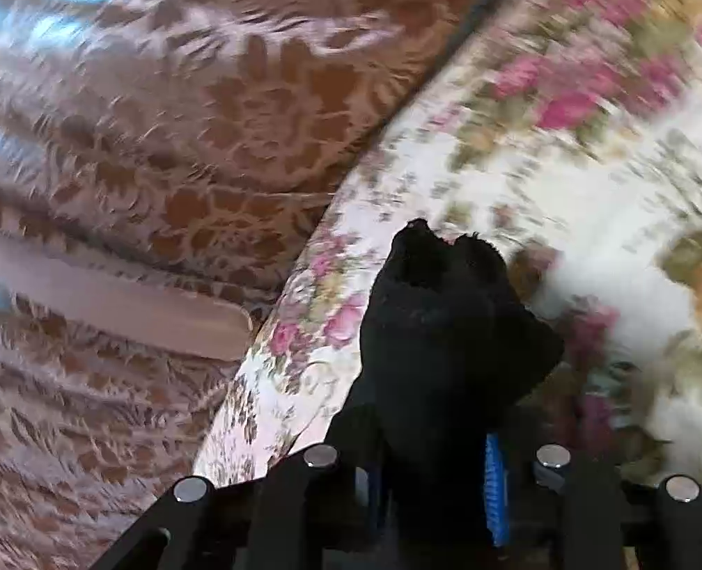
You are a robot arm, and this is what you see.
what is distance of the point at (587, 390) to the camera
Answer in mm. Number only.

142

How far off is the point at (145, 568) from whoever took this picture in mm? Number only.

57

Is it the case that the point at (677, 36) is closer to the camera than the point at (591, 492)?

No.

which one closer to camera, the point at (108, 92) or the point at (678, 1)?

point at (678, 1)

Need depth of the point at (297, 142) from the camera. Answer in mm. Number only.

498

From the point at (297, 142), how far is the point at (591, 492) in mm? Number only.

497

